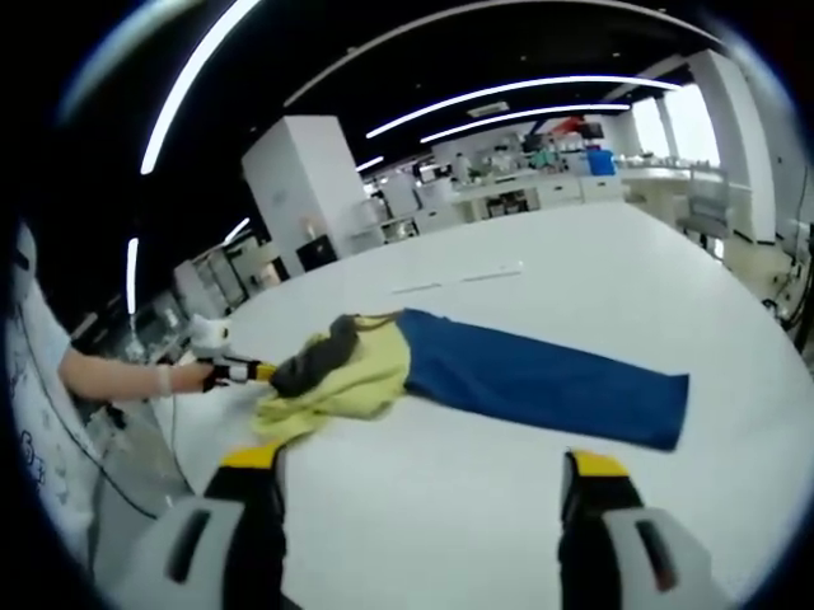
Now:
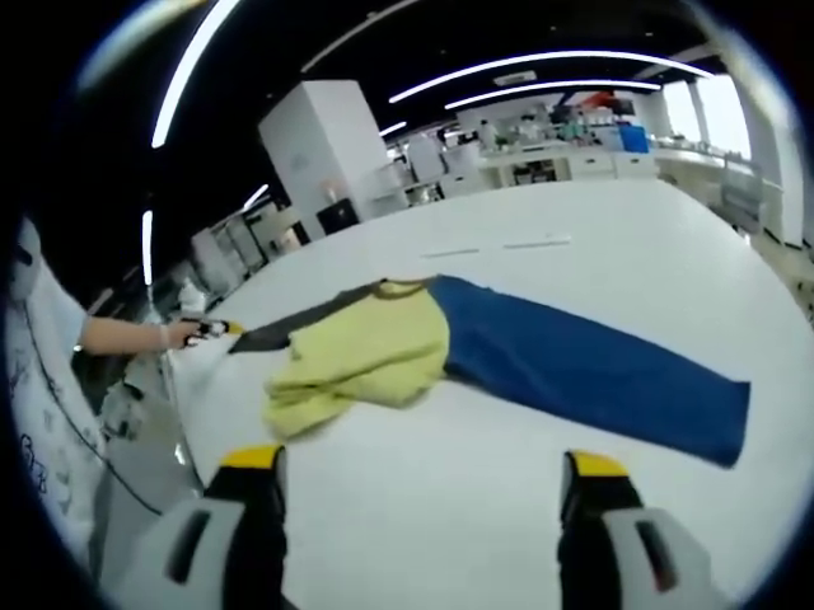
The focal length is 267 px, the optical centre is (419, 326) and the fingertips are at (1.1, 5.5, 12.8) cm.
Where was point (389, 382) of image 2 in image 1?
[359, 399]
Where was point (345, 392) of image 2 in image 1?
[322, 408]
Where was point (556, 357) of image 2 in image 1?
[501, 372]
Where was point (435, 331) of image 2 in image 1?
[398, 356]
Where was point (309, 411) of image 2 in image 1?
[293, 425]
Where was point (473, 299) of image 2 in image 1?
[433, 328]
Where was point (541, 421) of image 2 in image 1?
[493, 426]
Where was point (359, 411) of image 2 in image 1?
[335, 424]
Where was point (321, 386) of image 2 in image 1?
[302, 405]
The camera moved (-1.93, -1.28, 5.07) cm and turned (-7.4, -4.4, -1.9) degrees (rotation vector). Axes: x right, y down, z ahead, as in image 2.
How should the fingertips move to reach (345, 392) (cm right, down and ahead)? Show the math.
Match in image 1: (322, 408)
Lens distortion: too large to triangulate
Depth by eye: about 28.7 cm
Right of the camera: about -8.4 cm
Down from the camera: about 7.4 cm
Offset = (right, down, depth) - fingertips = (-8.4, 7.4, 28.7) - (1.1, 5.5, 12.8) = (-9.5, 1.9, 15.9) cm
Between the fingers? no
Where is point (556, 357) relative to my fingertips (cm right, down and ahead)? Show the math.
Match in image 1: (501, 372)
Lens distortion: too large to triangulate
Depth by eye: about 23.1 cm
Right of the camera: about 13.0 cm
Down from the camera: about 3.0 cm
Offset = (right, down, depth) - fingertips = (13.0, 3.0, 23.1) - (1.1, 5.5, 12.8) = (11.9, -2.5, 10.3) cm
Between the fingers? no
